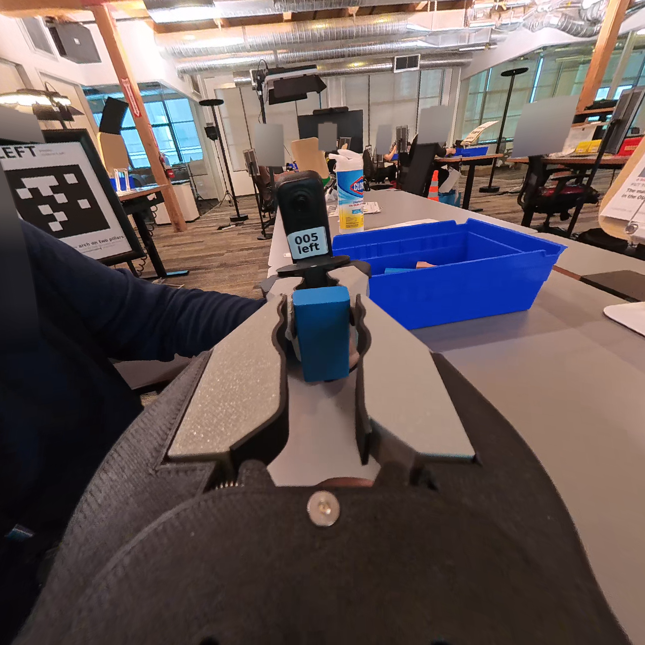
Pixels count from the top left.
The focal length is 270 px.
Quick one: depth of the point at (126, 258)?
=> 77 centimetres
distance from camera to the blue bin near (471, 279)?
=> 37 centimetres
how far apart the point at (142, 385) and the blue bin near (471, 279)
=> 53 centimetres
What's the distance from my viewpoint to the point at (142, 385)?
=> 45 centimetres
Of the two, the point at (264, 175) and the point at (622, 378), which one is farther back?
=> the point at (264, 175)
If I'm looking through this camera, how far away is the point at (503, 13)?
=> 478 centimetres
